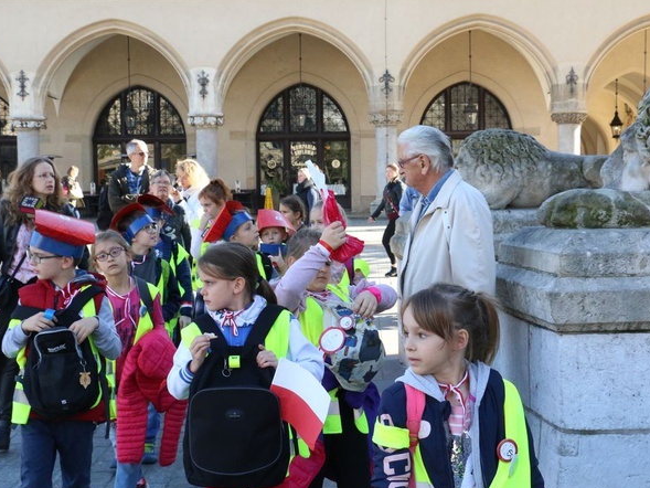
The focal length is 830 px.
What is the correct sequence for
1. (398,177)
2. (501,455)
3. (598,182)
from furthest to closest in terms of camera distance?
1. (398,177)
2. (598,182)
3. (501,455)

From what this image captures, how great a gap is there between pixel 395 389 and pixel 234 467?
80 cm

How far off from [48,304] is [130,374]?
1.79 ft

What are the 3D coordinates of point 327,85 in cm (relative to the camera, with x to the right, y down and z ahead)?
(7, -474, 2466)

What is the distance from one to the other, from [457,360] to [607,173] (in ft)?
5.77

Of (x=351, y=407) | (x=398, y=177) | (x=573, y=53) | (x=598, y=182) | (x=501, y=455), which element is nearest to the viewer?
(x=501, y=455)

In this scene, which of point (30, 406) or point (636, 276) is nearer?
point (636, 276)

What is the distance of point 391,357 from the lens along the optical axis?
6.93 meters

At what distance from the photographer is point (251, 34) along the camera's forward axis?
21184 millimetres

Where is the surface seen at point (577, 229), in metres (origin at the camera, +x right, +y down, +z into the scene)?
(0.93, -0.05, 3.02)

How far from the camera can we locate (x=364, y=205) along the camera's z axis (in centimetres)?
2468

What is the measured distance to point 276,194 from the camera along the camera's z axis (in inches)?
961

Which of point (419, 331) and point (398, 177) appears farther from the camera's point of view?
point (398, 177)

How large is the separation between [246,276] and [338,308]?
0.61 metres

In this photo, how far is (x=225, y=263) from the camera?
2938 mm

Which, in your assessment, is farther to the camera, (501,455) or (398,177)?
(398,177)

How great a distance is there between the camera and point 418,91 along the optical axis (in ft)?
81.0

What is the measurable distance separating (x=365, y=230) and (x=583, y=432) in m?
17.1

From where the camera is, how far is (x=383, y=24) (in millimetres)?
21229

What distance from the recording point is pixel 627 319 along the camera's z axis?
2790 millimetres

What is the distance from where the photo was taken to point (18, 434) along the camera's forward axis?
5477mm

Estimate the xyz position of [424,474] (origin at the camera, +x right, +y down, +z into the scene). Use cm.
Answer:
(27, 62, 221)

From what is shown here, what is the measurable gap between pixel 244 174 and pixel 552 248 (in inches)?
872
